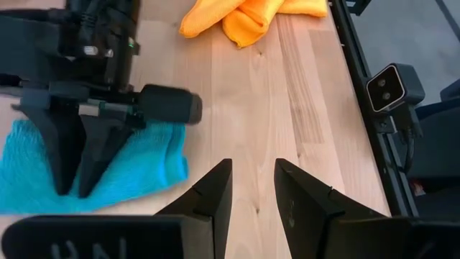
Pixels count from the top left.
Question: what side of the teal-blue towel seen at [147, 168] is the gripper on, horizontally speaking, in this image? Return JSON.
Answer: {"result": "right"}

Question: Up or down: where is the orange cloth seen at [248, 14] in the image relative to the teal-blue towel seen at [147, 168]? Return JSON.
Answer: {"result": "up"}

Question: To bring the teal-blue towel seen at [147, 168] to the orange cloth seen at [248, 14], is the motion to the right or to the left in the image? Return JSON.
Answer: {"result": "right"}

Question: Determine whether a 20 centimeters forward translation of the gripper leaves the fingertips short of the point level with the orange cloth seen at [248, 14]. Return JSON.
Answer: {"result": true}

